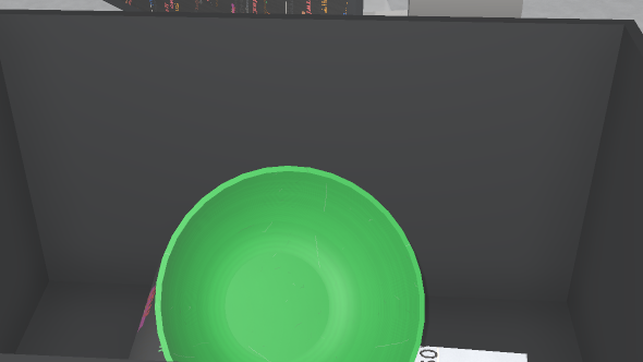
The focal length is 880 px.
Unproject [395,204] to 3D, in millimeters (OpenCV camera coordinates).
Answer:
(50, 16, 602)

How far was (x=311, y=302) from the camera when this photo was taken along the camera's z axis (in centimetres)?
51.8

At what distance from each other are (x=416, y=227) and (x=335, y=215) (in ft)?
0.382

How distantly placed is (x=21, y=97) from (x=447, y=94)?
277 millimetres

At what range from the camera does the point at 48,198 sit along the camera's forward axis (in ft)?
2.018

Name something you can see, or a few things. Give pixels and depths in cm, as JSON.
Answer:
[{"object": "bowl", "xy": [290, 277], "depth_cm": 51.7}]

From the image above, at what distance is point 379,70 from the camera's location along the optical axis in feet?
1.790

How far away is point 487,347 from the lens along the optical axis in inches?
23.78

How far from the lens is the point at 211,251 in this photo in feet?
1.636

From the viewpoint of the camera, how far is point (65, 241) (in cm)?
63.6

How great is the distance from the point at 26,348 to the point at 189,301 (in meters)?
0.179

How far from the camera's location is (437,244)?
62.0 centimetres

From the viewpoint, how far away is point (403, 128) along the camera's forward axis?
0.568m

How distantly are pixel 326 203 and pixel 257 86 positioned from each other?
0.098m

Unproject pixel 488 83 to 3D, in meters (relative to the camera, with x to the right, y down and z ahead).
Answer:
(0.104, -0.061, 0.547)
